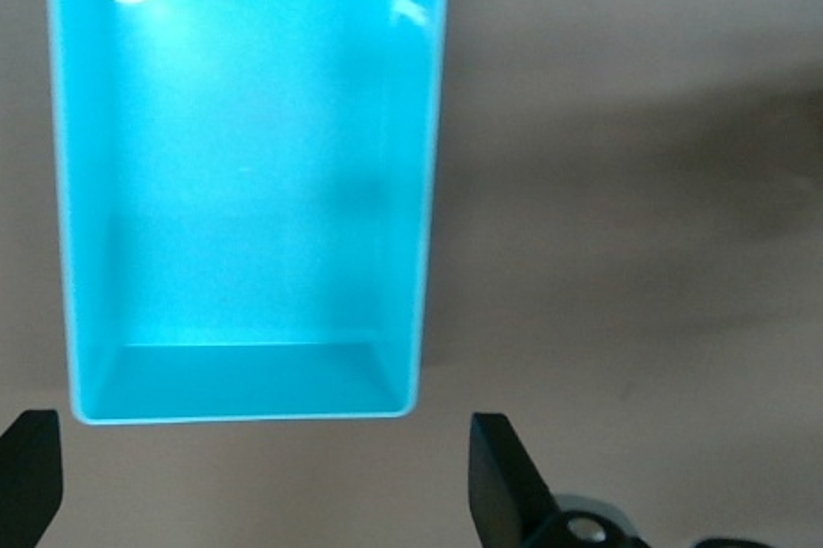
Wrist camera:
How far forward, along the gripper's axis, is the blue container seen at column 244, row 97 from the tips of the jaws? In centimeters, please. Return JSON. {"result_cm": 38.8}
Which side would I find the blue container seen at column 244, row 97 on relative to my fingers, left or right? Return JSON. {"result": "left"}
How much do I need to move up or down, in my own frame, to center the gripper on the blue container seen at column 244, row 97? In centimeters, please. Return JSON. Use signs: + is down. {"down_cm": -10.1}
